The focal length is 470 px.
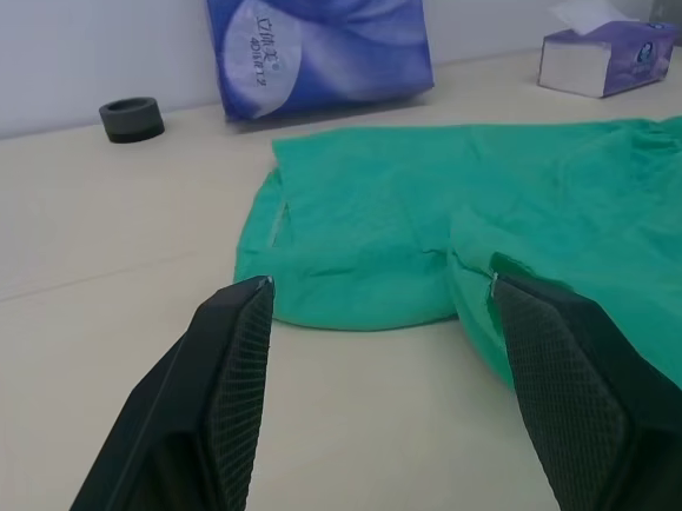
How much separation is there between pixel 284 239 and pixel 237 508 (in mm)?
241

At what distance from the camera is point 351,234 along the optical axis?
29.0cm

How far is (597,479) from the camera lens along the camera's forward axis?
0.064 m

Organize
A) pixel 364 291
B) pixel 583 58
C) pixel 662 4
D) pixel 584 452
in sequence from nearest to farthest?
pixel 584 452
pixel 364 291
pixel 583 58
pixel 662 4

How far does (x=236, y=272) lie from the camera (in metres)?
0.278

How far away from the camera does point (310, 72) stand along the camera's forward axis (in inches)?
20.16

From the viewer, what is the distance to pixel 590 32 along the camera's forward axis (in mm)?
529

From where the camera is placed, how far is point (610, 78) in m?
0.519

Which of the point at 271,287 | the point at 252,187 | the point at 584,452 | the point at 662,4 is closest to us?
the point at 584,452

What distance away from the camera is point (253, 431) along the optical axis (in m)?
0.082

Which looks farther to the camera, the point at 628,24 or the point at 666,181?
the point at 628,24

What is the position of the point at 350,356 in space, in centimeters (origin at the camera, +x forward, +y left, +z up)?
(21.2, -0.4, -4.6)

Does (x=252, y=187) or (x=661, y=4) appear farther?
(x=661, y=4)

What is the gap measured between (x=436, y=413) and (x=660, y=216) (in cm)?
20.8

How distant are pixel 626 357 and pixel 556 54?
1.994 feet

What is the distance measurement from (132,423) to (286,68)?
1.643 feet

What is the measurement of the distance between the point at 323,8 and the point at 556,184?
1.092ft

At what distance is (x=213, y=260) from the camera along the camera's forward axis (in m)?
0.295

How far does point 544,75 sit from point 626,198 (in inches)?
13.88

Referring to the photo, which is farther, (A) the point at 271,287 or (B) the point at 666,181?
(B) the point at 666,181

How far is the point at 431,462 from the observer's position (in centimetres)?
15.6

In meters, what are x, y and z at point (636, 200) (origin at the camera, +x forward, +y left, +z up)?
(0.301, -0.196, 0.036)

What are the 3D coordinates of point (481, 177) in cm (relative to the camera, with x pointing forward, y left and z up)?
(34.9, -10.6, 6.0)
